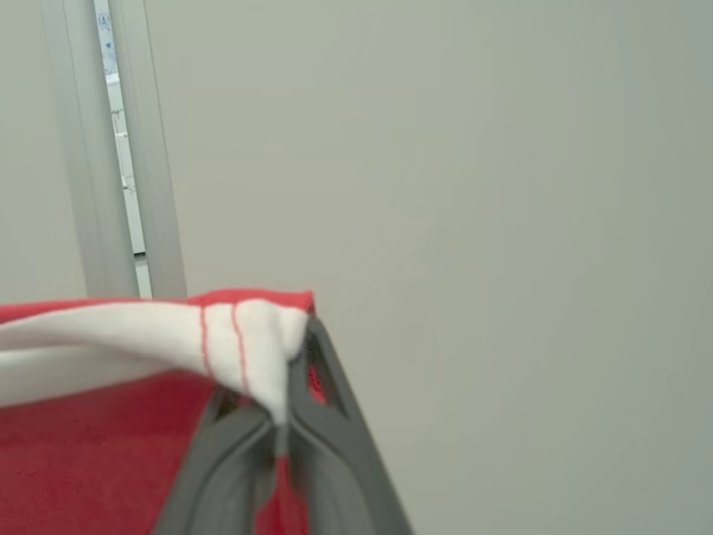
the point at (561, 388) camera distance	43 cm
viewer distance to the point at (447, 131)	42 cm
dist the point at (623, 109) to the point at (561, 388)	19 cm
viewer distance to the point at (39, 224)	42 cm
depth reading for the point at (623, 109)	42 cm
